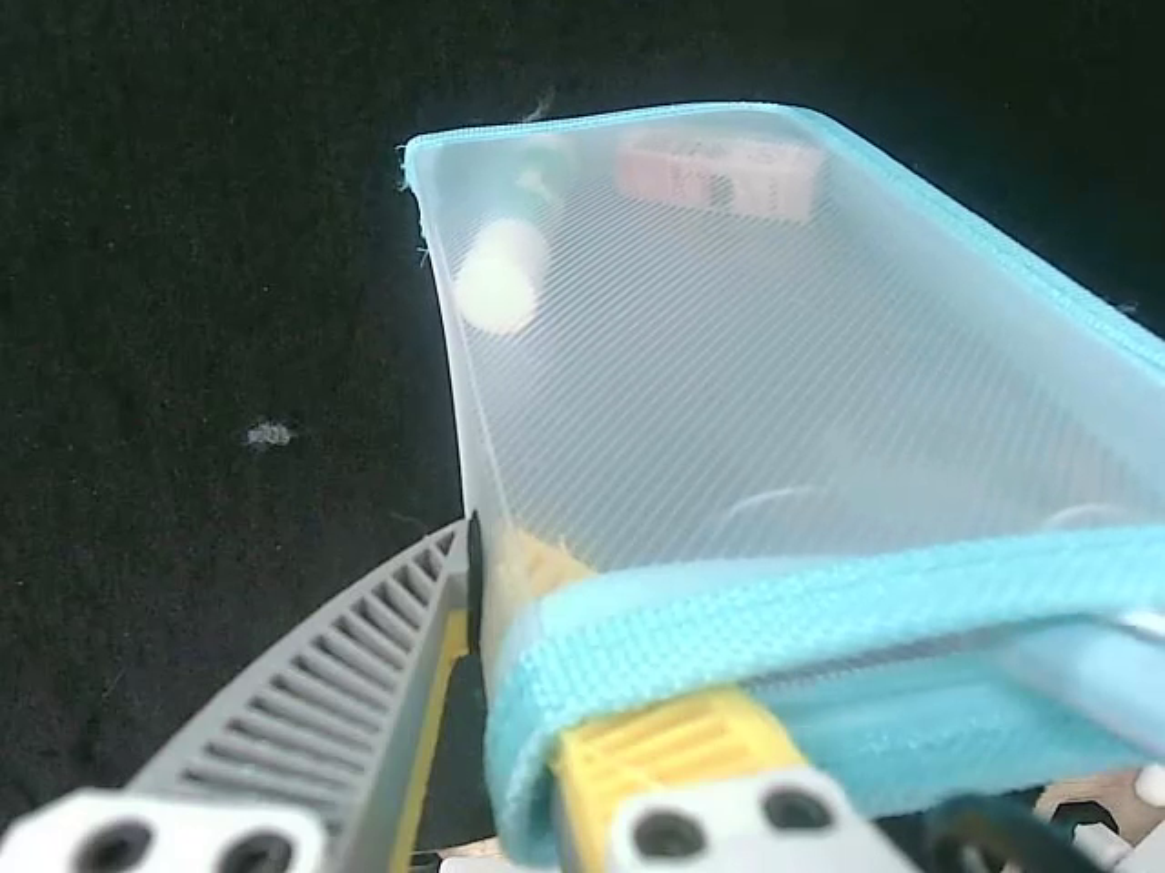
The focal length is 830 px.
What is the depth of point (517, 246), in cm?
23.8
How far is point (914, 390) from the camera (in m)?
0.193
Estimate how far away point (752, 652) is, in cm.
9.5
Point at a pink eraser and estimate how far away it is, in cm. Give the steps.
Location: (714, 173)
Edge pixels: (620, 155), (814, 186)
Size in the image = sqrt((814 - 620)**2 + (186 - 155)**2) = 196 px
Actual size ~ 6.0 cm
Distance from the camera = focal length * actual size / size in the image = 830 * 6.0 / 196 = 25.4 cm
